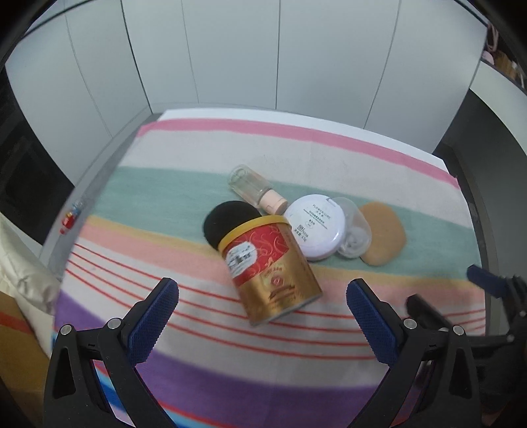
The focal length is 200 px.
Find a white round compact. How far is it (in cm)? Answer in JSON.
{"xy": [317, 220], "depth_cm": 16.3}
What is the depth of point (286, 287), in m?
0.112
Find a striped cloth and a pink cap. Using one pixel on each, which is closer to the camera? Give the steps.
Striped cloth: pixel (308, 369), depth ≈ 12.8 cm
Pink cap: pixel (273, 204), depth ≈ 18.1 cm
Compare the depths: 12.8 < 18.1
Answer: striped cloth
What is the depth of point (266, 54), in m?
0.682
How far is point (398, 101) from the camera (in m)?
0.657
